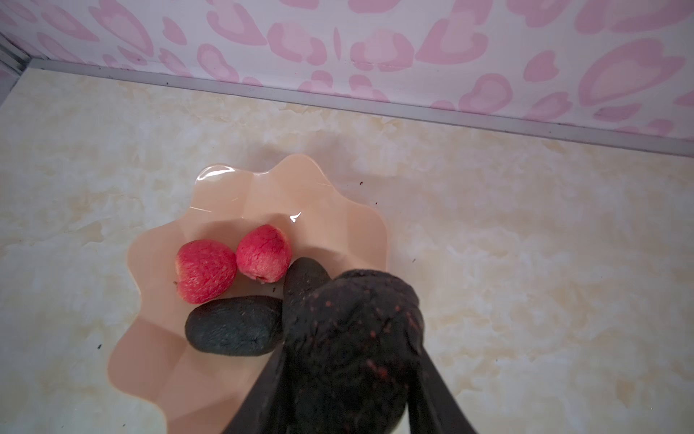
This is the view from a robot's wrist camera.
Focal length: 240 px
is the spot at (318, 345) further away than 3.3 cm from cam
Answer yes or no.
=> Yes
